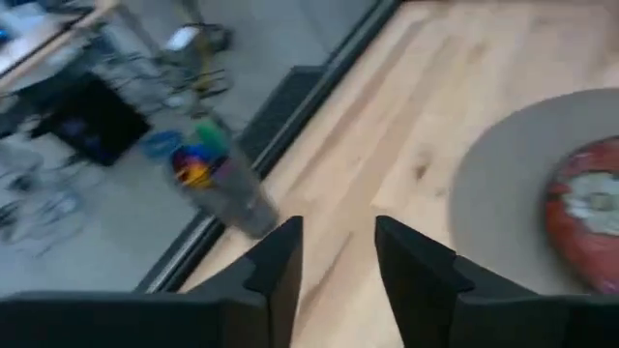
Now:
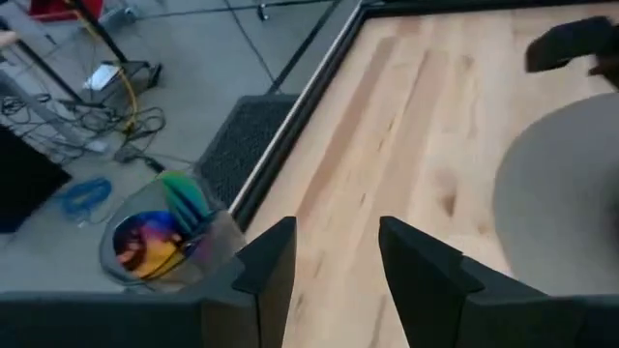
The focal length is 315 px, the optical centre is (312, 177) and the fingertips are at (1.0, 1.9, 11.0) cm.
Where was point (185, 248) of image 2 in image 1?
[211, 171]
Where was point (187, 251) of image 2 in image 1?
[212, 172]
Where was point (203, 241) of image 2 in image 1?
[223, 168]
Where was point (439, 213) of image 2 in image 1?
[411, 179]
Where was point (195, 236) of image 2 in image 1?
[219, 165]
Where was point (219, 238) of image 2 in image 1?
[235, 169]
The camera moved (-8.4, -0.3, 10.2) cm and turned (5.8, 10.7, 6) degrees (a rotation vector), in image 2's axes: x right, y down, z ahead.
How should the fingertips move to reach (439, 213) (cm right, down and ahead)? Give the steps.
Match in image 1: (411, 179)
Lens distortion: small
Corrected for the turn = (411, 179) rotated by (-5.8, -10.7, -6) degrees = (351, 203)
Parallax in x = 351 − 439 = -88 px
Pixels from centre = 351 − 312 = 39 px
Depth = (focal length × move right − pixels from centre × move ahead) ÷ parallax = (315 × (-8.4) − 39 × 10.2) ÷ (-88) = (-2646 − 397.8) ÷ (-88) = -3043.8 ÷ (-88) = 34.6 cm
Right of the camera ≈ 14.2 cm
Down from the camera ≈ 4.0 cm
Offset = (right, down, depth) − fingertips = (14.2, 4.0, 34.6) − (1.0, 1.9, 11.0) = (13.2, 2.1, 23.6) cm
Between the fingers? no
